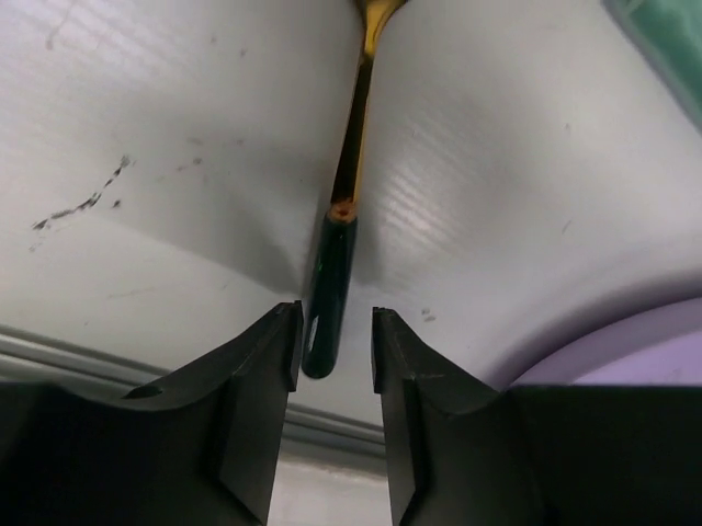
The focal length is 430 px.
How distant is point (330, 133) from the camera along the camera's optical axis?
0.370ft

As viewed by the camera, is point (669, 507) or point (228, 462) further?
point (228, 462)

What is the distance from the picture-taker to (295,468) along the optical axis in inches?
9.80

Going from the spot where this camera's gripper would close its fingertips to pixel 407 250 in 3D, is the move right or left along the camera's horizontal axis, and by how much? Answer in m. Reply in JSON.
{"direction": "right", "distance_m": 0.025}

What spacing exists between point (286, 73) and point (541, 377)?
156 millimetres

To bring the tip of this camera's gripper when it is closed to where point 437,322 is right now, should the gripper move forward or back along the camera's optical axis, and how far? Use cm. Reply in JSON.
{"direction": "forward", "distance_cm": 2.5}

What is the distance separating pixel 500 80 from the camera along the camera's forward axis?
10.7 centimetres

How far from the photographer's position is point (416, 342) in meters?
0.107

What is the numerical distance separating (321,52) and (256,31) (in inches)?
0.59

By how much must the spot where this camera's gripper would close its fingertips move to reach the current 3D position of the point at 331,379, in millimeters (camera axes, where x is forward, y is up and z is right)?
(47, -35, -3)

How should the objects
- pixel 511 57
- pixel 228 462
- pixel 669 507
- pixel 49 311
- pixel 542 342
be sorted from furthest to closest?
pixel 542 342 > pixel 49 311 > pixel 511 57 > pixel 228 462 > pixel 669 507

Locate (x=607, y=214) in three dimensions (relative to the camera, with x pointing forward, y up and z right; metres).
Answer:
(0.142, 0.018, 0.085)

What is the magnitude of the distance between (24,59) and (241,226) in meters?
0.063

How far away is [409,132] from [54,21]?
0.273ft

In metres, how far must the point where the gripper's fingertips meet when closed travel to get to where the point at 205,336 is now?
0.054

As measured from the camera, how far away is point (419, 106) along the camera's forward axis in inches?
4.34

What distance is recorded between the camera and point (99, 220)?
4.90 inches

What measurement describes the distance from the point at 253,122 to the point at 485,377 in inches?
6.37

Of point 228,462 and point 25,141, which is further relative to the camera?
point 25,141

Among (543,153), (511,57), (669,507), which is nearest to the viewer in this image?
(669,507)

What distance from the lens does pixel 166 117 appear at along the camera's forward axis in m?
0.106

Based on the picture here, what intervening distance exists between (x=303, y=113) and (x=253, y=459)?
0.083 meters

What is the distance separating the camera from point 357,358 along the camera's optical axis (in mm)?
187

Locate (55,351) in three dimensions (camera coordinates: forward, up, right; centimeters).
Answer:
(16.4, -3.2, -11.4)

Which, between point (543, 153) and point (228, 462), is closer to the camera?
point (228, 462)

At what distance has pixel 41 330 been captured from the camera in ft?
0.507

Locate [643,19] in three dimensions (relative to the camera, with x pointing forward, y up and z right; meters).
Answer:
(0.094, 0.055, 0.064)
